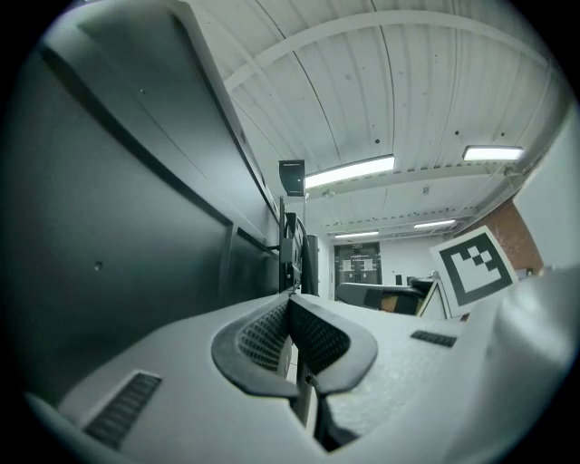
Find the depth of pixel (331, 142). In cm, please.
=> About 148 cm.
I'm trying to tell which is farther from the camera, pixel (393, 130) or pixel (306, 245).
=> Pixel (393, 130), it's more distant.
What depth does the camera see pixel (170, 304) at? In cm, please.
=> The camera is 8 cm from pixel (170, 304).
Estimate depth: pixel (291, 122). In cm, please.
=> Pixel (291, 122) sits about 127 cm away.
